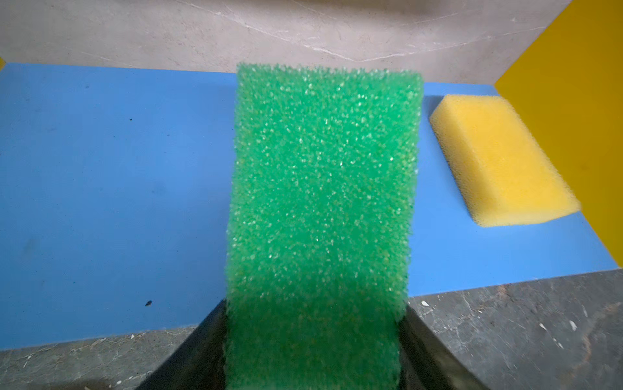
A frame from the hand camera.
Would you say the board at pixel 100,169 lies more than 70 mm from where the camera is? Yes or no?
Yes
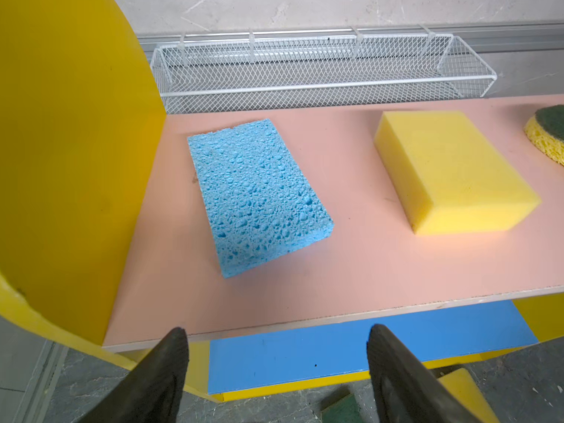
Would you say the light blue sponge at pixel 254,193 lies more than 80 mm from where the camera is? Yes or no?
Yes
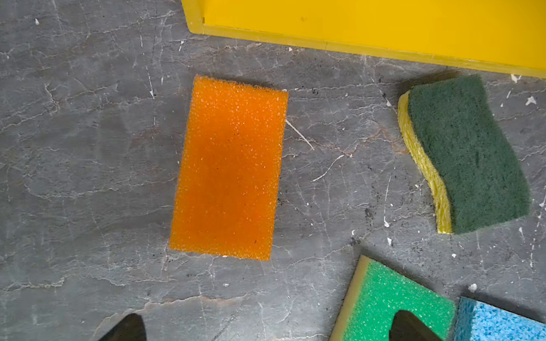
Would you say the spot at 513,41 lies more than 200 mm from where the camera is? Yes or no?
Yes
